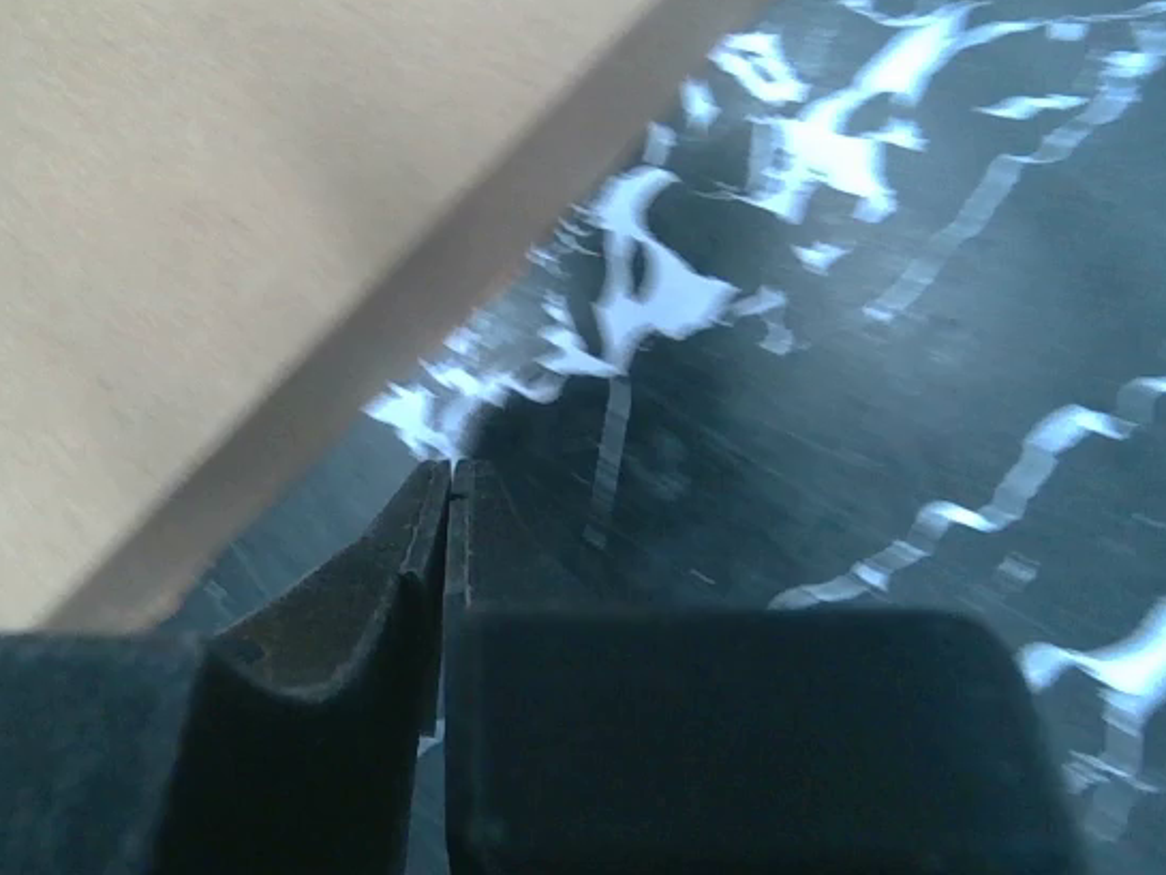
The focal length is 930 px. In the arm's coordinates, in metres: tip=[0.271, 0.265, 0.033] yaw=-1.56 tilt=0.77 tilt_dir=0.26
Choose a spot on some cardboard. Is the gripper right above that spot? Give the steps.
Cardboard: pixel (131, 125)
Where the gripper would land: (475, 455)
Error right in the image ~ -0.029 m
Error up in the image ~ 0.052 m
Image right, in the arm's axes = (cos(yaw), sin(yaw)) = (cos(-1.56), sin(-1.56)) = (0.011, -1.000)
Image up, in the arm's axes = (-sin(yaw), cos(yaw)) = (1.000, 0.011)
Move = error right * image right + error up * image up = -0.029 * (0.011, -1.000) + 0.052 * (1.000, 0.011) = (0.052, 0.030) m
Target = tip + move = (0.271, 0.265) + (0.052, 0.030) = (0.323, 0.295) m
Length of the move = sqrt(0.052**2 + 0.030**2) = 0.060 m
Lined up (within 0.02 m)? 0.060 >= 0.02, so no
